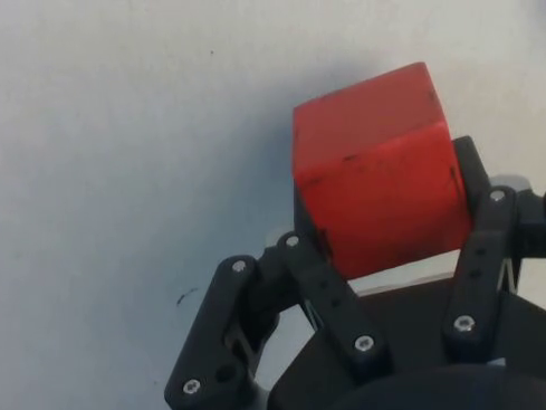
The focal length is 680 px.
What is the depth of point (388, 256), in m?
0.21
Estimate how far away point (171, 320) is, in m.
0.37
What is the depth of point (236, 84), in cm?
28.9
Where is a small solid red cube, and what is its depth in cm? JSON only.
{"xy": [376, 172], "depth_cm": 19.1}
